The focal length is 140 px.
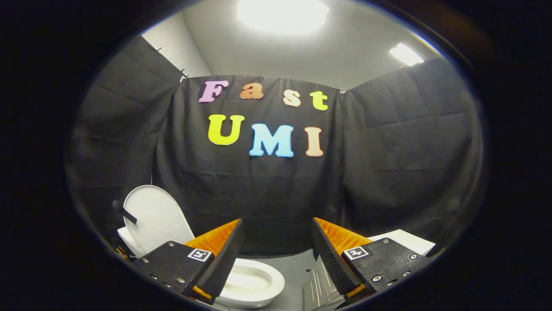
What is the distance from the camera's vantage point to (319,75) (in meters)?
2.457

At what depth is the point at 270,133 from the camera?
3.862 ft

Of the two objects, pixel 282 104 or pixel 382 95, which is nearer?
pixel 382 95

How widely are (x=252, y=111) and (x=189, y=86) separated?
921mm

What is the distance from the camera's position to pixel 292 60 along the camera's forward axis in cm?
222.7

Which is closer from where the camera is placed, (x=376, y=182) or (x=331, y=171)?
(x=376, y=182)

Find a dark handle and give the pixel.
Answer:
(124,212)

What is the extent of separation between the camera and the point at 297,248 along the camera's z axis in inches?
41.27

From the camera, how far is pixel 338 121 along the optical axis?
49.99 inches

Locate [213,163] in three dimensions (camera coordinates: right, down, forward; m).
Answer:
(-0.541, 0.016, 1.056)

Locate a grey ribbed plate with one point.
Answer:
(319,285)

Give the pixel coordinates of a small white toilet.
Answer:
(252, 283)

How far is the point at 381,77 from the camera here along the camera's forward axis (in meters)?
0.846

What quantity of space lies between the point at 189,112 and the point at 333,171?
148.9 centimetres

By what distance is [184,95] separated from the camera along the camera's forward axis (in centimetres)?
112.1

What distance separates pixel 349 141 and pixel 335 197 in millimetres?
555

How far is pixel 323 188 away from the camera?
1140 millimetres

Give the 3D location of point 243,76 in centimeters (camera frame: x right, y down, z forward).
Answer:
(-44.5, -116.2, 136.8)

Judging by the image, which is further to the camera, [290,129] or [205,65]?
[205,65]

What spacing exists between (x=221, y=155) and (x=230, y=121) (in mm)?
362
